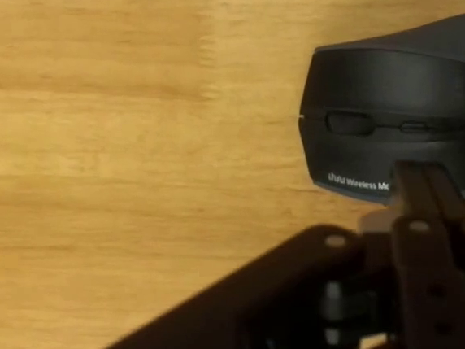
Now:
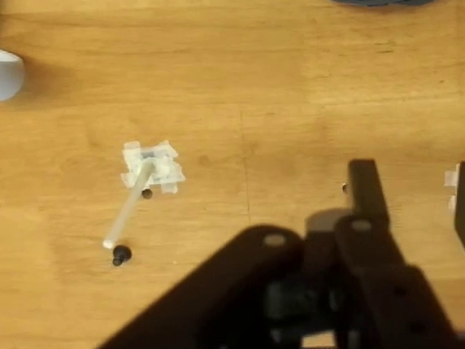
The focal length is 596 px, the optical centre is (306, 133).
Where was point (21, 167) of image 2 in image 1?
out of view
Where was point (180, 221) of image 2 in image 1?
out of view
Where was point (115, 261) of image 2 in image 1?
out of view
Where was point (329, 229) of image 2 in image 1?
on the gripper
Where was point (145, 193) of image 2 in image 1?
out of view
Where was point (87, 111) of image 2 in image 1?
out of view
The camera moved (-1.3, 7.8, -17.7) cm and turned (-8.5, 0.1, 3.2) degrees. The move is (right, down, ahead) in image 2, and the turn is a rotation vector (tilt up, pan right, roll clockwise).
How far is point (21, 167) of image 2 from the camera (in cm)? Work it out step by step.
Same point in image 1: out of view, so can't triangulate
Estimated depth ~ 47.5 cm
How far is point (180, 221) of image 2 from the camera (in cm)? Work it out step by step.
Same point in image 1: out of view, so can't triangulate
Estimated depth ~ 48.8 cm
